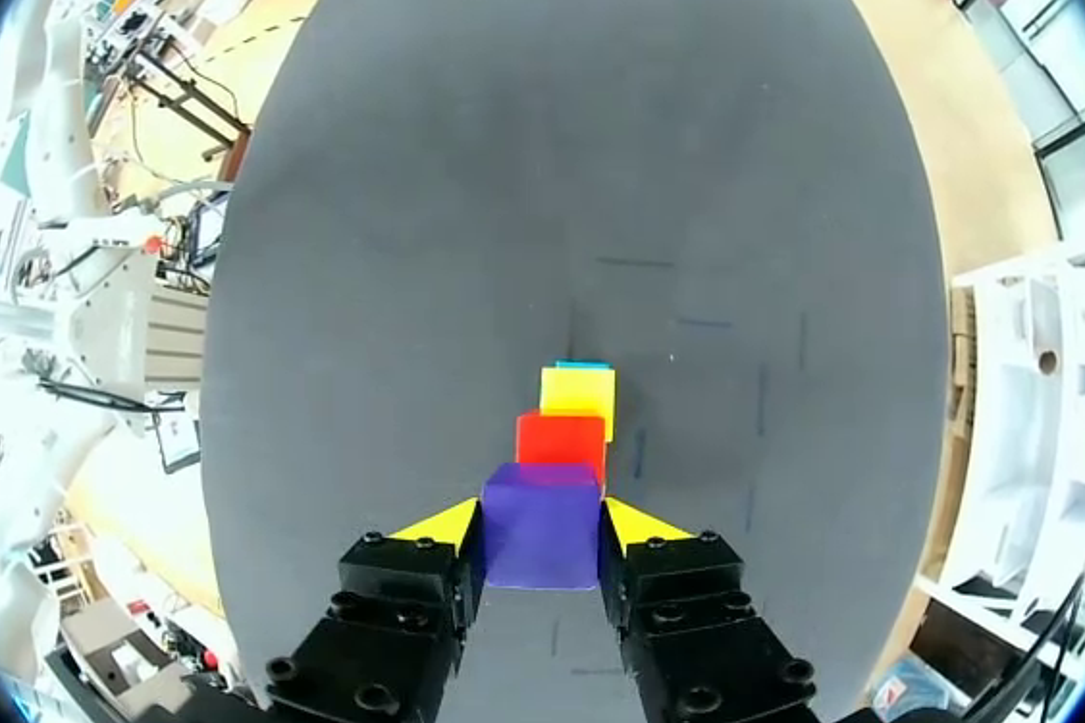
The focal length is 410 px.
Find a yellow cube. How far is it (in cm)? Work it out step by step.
Pixel: (579, 396)
Edge pixels: (540, 399), (615, 404)
Size in pixels = √((615 − 540)² + (404 − 399)²) = 75 px
Actual size ≈ 3.1 cm
Depth = focal length × actual size / size in pixels = 410 × 3.1 / 75 = 16.9 cm
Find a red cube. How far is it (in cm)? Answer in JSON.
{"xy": [559, 438], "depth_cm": 13.4}
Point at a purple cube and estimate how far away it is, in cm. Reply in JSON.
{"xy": [540, 521], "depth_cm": 9.5}
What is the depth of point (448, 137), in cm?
26.7
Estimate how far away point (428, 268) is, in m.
0.263
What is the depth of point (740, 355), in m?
0.248
